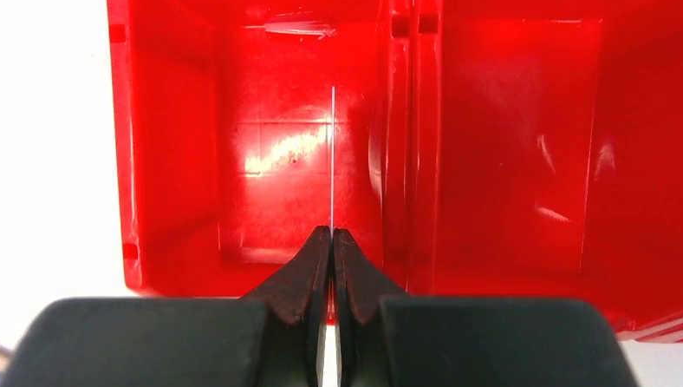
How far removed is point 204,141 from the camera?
210 millimetres

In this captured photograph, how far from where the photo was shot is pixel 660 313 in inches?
6.43

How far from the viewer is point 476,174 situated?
21.7 centimetres

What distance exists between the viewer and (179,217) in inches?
7.36

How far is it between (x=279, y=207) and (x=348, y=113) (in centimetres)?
7.1

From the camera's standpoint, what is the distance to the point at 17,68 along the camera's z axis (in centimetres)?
23.4

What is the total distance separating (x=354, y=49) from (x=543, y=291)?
0.568 ft

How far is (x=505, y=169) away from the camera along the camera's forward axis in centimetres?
21.6

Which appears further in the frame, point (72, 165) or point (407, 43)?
point (72, 165)

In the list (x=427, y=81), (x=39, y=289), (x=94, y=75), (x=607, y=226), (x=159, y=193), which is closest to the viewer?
(x=427, y=81)

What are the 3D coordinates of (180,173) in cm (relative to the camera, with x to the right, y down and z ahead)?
(-8.0, -1.0, 18.7)

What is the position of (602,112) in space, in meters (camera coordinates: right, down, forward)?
(0.141, -0.044, 0.202)

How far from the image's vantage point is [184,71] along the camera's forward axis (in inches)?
7.30

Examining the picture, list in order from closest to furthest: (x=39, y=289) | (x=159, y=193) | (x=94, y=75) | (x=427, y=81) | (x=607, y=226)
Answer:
(x=427, y=81) → (x=159, y=193) → (x=607, y=226) → (x=94, y=75) → (x=39, y=289)

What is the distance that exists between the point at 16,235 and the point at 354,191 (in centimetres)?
23.1

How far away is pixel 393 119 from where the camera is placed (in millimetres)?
146

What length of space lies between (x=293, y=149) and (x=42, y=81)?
0.553 feet

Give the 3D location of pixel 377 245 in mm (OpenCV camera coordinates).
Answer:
(22, 32, 228)

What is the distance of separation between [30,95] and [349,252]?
0.821 ft

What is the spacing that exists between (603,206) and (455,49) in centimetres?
11.6

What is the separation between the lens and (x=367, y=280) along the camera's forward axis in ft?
0.29

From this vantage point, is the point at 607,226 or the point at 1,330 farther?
the point at 1,330

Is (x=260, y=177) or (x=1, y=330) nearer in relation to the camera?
(x=260, y=177)
